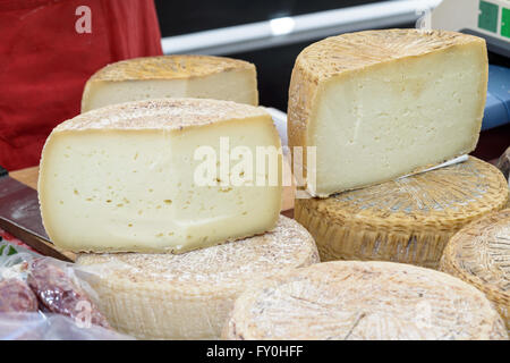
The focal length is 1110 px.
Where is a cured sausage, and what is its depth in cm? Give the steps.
Location: (61, 293)
Opposite edges: (30, 267), (109, 328)
Apparent size = √((109 − 30)² + (328 − 267)²) = 100 px
Actual size ≈ 7.3 cm
Depth = focal length × actual size ÷ apparent size = 1110 × 7.3 ÷ 100 = 81.0 cm
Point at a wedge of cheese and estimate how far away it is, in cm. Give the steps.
Location: (161, 176)
Opposite edges: (39, 190), (279, 162)
Apparent size = √((279 − 39)² + (190 − 162)²) = 242 px
Actual size ≈ 19.9 cm
Depth = focal length × actual size ÷ apparent size = 1110 × 19.9 ÷ 242 = 91.3 cm
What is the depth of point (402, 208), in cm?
98.2
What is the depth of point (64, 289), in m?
0.805
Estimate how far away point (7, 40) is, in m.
1.329
